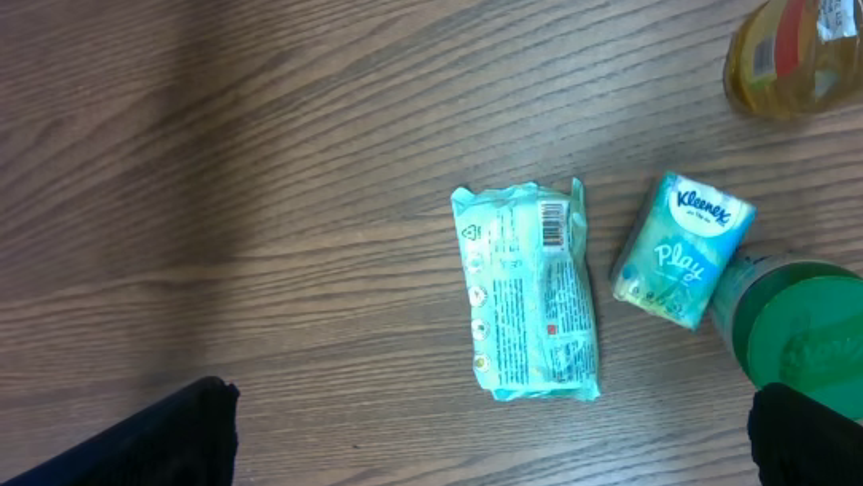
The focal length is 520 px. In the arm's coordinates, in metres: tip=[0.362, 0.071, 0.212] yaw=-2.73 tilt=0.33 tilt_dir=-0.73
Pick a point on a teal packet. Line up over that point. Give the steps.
Teal packet: pixel (521, 222)
Going straight down, the gripper lands at: (556, 236)
Error right in the picture ≈ -0.020 m
Error up in the picture ≈ 0.007 m
Picture right, in the arm's axes = (cos(yaw), sin(yaw)) = (cos(-2.73), sin(-2.73)) = (-0.916, -0.400)
Picture up, in the arm's axes = (-sin(yaw), cos(yaw)) = (0.400, -0.916)
Move = error right × picture right + error up × picture up = -0.020 × (-0.916, -0.400) + 0.007 × (0.400, -0.916) = (0.021, 0.002) m
Target = tip + move = (0.362, 0.071) + (0.021, 0.002) = (0.383, 0.073) m
Distance to move = √(0.021² + 0.002²) = 0.021 m
Lined up to begin with (within 0.02 m)? 0.021 ≥ 0.02, so no
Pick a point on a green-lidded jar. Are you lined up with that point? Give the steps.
Green-lidded jar: pixel (816, 330)
Going straight down, the gripper lands at: (556, 236)
Error right in the picture ≈ 0.112 m
Error up in the picture ≈ -0.026 m
Picture right, in the arm's axes = (cos(yaw), sin(yaw)) = (cos(-2.73), sin(-2.73)) = (-0.916, -0.400)
Picture up, in the arm's axes = (-sin(yaw), cos(yaw)) = (0.400, -0.916)
Move = error right × picture right + error up × picture up = 0.112 × (-0.916, -0.400) + (-0.026) × (0.400, -0.916) = (-0.113, -0.021) m
Target = tip + move = (0.362, 0.071) + (-0.113, -0.021) = (0.249, 0.050) m
Distance to move = √((-0.113)² + (-0.021)²) = 0.115 m
Lined up (within 0.02 m)? 0.115 ≥ 0.02, so no
